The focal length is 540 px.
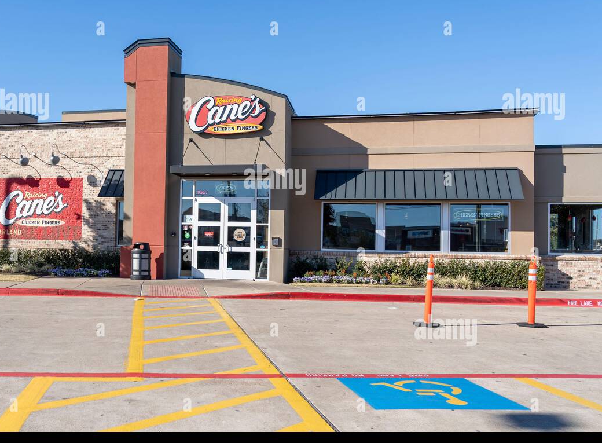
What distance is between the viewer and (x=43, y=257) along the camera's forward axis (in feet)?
65.0

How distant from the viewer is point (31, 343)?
8.16 metres

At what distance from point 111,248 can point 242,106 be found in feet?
24.3

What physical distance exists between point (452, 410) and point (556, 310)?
1032 cm

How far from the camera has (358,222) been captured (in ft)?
64.4

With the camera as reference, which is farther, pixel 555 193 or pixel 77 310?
pixel 555 193

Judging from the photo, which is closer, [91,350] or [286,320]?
[91,350]

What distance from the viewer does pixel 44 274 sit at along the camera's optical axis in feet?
61.5

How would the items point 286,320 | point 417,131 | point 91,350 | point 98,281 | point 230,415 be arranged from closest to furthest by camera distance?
point 230,415, point 91,350, point 286,320, point 98,281, point 417,131

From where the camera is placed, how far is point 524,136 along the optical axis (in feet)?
62.7

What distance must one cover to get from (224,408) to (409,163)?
1540cm

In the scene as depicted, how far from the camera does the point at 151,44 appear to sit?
1781 centimetres

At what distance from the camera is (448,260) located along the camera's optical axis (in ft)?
62.1

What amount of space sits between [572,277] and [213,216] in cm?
1276

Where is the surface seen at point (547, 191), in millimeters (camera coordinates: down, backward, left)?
(-1090, -19791, -8840)

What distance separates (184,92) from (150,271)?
613 centimetres

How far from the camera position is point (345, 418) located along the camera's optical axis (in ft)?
17.2

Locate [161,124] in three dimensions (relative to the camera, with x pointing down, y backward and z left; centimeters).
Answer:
(-324, -1777, 466)

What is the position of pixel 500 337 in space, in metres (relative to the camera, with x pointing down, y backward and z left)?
(2.09, -9.98, -3.59)

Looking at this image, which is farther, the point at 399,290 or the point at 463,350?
the point at 399,290

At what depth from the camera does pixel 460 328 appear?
10.7 metres

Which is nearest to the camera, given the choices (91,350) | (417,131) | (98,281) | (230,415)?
(230,415)
